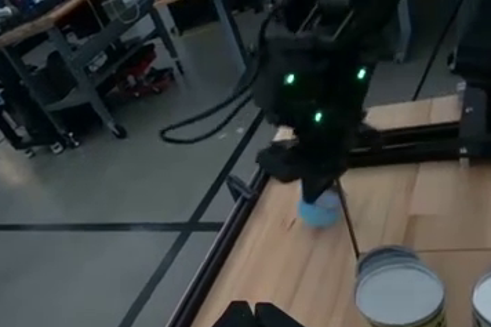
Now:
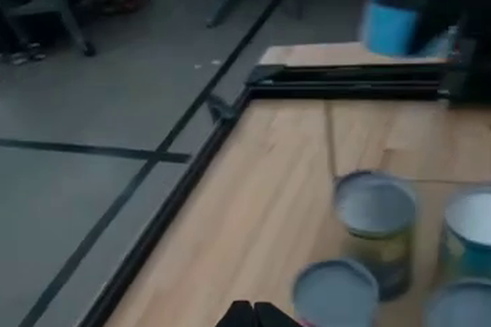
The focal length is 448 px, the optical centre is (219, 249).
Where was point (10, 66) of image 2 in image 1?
[50, 156]
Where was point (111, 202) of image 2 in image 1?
[149, 276]
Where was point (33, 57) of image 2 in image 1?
[70, 145]
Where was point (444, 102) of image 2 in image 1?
[465, 161]
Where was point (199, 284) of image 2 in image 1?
out of view
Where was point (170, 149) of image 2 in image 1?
[202, 219]
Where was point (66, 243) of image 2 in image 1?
[108, 321]
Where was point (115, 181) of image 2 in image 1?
[151, 255]
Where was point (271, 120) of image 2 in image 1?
[291, 194]
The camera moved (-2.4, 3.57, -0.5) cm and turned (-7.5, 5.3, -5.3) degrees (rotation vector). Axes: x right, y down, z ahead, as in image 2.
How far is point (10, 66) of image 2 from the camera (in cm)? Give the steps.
In image 1: (50, 156)
Lens distortion: small
Without the rotation = (50, 156) rotated by (7.5, -5.3, 5.3) degrees = (6, 69)
Disparity in x = 6 - 10 = -4 px, too small to triangulate
Depth by eye ≈ 410.7 cm
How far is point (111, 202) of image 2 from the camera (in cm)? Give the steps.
In image 1: (149, 276)
Lens distortion: small
Without the rotation = (149, 276) rotated by (7.5, -5.3, 5.3) degrees = (106, 209)
Disparity in y = 209 - 202 = 7 px, too small to triangulate
Depth by eye ≈ 230.9 cm
